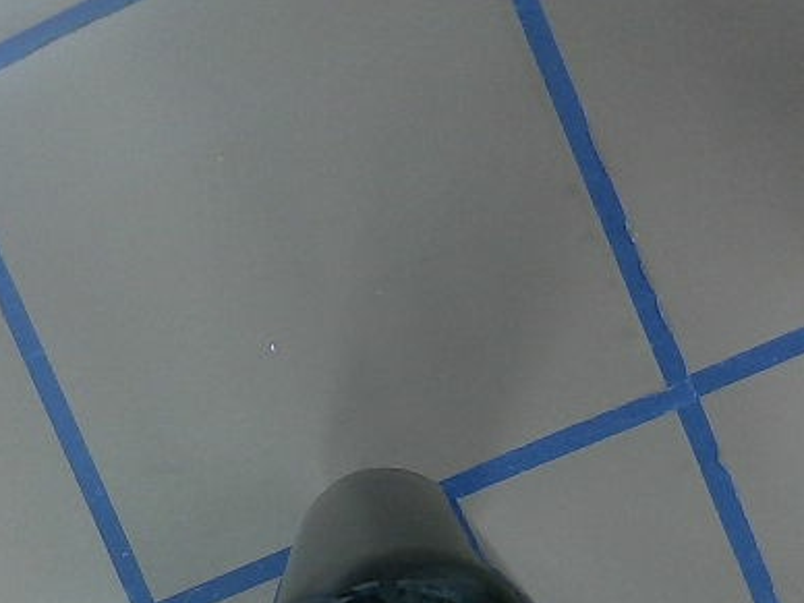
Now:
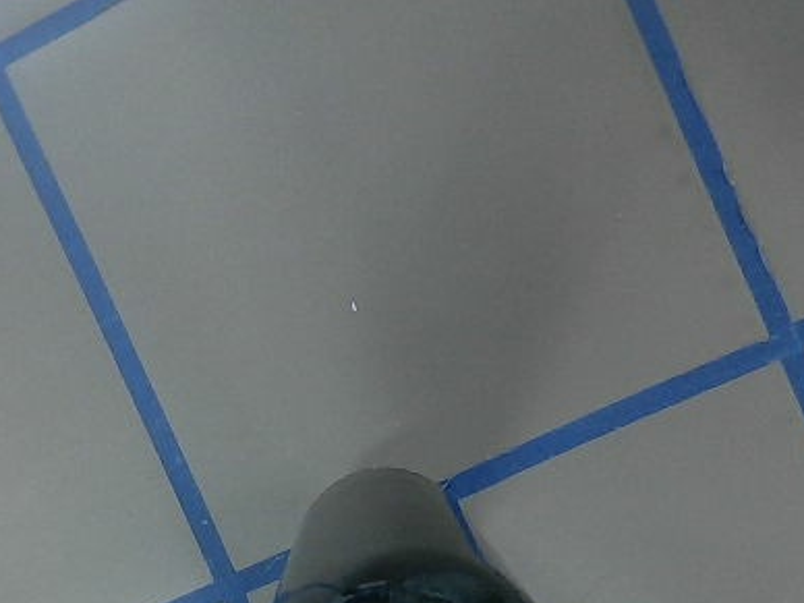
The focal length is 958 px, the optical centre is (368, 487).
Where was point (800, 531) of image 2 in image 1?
[694, 572]
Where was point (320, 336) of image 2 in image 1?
[240, 376]
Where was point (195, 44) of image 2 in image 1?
[122, 89]
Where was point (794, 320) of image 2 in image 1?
[690, 372]
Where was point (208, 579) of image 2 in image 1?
out of view
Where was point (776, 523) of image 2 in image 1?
[671, 564]
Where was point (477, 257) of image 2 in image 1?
[392, 305]
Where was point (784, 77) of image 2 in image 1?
[684, 142]
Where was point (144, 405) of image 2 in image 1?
[66, 438]
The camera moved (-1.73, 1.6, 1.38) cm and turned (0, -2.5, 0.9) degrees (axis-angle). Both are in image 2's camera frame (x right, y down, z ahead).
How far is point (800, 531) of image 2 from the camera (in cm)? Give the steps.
Match in image 1: (694, 572)
Lens distortion: small
Without the rotation = (694, 572) rotated by (0, 2.5, -0.9) degrees = (743, 568)
Disparity in x = 743 − 800 = -57 px
Pixels from centre = 743 − 368 = 375 px
Depth = (focal length × move right − pixels from centre × move ahead) ÷ disparity = (958 × (-1.73) − 375 × 1.38) ÷ (-57) = (-1657.34 − 517.5) ÷ (-57) = -2174.84 ÷ (-57) = 38.2 cm
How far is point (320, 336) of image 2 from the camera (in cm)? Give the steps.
Match in image 1: (240, 376)
Lens distortion: small
Without the rotation = (240, 376) rotated by (0, 2.5, -0.9) degrees = (281, 378)
Disparity in y = 378 − 336 = 42 px
Pixels from centre = 378 − 487 = -109 px
Depth = (focal length × move down − pixels from centre × move ahead) ÷ disparity = (958 × 1.6 − (-109) × 1.38) ÷ 42 = (1532.8 − (-150.42)) ÷ 42 = 1683.22 ÷ 42 = 40.1 cm
